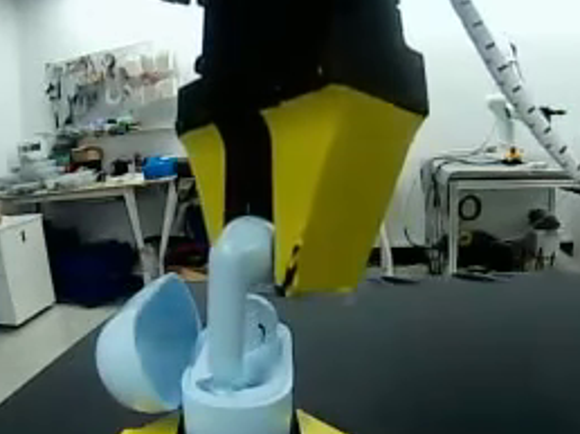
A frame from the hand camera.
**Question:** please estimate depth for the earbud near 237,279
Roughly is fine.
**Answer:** 9 cm

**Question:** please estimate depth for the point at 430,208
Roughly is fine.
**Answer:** 270 cm

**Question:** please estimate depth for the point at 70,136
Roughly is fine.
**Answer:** 337 cm

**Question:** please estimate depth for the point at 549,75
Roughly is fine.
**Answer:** 267 cm

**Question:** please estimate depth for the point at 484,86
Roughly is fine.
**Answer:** 277 cm

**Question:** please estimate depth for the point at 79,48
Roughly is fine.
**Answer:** 328 cm

